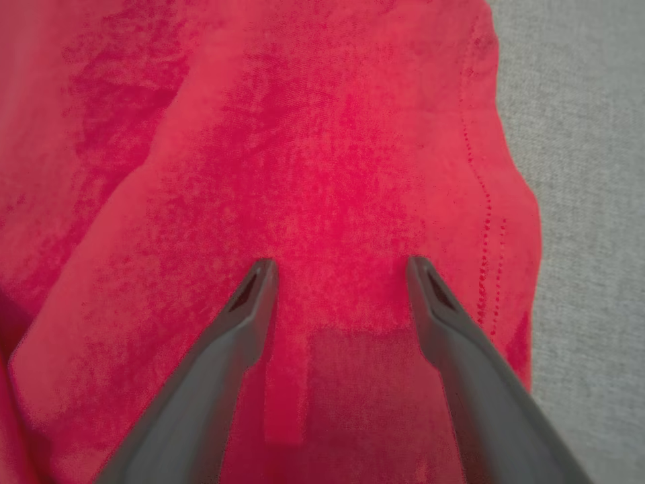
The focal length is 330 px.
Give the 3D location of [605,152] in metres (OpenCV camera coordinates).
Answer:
(0.111, -0.035, 0.124)

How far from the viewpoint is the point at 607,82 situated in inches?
5.34

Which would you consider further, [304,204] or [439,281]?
[304,204]

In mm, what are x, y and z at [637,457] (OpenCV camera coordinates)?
(98, 67, 96)

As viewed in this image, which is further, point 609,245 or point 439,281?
point 609,245

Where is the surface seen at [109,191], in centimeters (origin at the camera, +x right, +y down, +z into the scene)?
(-7.8, -1.8, 12.0)

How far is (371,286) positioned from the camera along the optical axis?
0.359 ft

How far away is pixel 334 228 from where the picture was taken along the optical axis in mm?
114

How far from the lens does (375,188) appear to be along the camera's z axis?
0.382 ft

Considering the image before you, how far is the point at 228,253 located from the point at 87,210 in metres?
0.056

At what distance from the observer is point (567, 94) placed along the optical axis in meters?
0.133

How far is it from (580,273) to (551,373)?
3.6 cm

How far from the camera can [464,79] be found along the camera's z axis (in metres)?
0.129

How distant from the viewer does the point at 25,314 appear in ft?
0.357

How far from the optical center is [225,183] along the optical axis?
117 mm

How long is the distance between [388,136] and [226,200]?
0.208 feet

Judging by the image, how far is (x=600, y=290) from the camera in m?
0.109

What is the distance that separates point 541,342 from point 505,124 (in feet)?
0.272

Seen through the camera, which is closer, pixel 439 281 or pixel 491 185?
pixel 439 281

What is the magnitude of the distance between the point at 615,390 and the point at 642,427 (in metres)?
0.014

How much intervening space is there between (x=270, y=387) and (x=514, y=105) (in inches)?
5.54
